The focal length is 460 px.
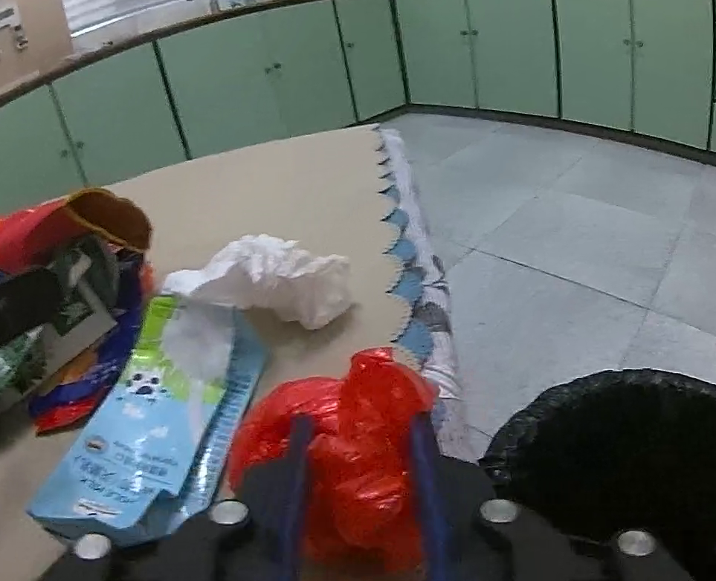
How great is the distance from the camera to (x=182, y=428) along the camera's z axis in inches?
6.49

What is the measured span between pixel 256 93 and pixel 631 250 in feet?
5.32

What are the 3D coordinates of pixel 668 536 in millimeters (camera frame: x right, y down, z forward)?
(367, 286, 387)

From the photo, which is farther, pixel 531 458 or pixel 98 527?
pixel 531 458

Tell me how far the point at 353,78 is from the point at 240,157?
199.5cm

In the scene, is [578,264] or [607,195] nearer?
[578,264]

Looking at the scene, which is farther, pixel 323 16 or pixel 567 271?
pixel 323 16

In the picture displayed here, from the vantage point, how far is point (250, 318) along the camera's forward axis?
231mm

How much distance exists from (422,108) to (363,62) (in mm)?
478

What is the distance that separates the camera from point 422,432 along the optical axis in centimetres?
10.3

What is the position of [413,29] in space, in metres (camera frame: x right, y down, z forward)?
(0.304, -1.475, 2.265)

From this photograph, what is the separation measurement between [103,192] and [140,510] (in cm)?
15.6

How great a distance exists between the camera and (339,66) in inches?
84.52

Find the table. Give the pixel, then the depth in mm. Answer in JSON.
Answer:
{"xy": [280, 174], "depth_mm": 412}

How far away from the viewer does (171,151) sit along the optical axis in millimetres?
1699

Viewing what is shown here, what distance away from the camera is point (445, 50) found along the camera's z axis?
220.8 cm

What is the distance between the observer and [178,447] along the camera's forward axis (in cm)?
15.8

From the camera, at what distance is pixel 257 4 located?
1.72 m
